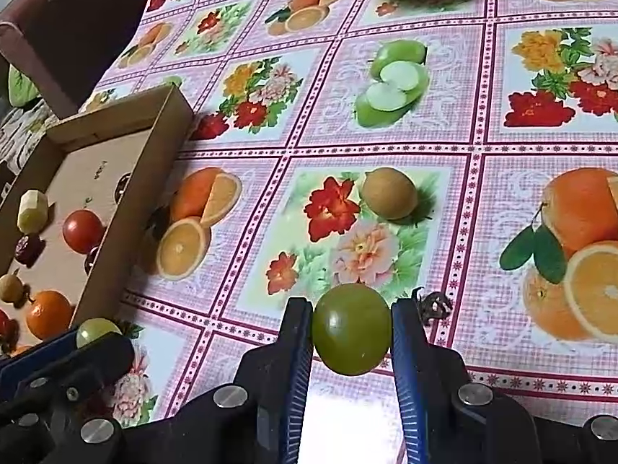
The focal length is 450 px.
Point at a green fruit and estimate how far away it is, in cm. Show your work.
Location: (350, 317)
Edge pixels: (351, 283), (351, 375)
Size in the image = 375 - 283 = 92 px
Physical size ≈ 2.5 cm
Depth = focal length * physical size / size in the image = 450 * 2.5 / 92 = 12.2 cm
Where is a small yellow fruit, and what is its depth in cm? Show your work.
Location: (386, 190)
Edge pixels: (365, 177), (414, 209)
Size in the image = sqrt((414 - 365)^2 + (209 - 177)^2) = 59 px
Physical size ≈ 2.8 cm
Depth = focal length * physical size / size in the image = 450 * 2.8 / 59 = 21.4 cm
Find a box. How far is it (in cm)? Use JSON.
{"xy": [133, 135], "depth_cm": 38.2}
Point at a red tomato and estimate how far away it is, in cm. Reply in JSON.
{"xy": [81, 226], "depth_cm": 27.9}
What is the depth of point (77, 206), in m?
0.34
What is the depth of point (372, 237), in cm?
22.4
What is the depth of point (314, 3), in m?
0.41
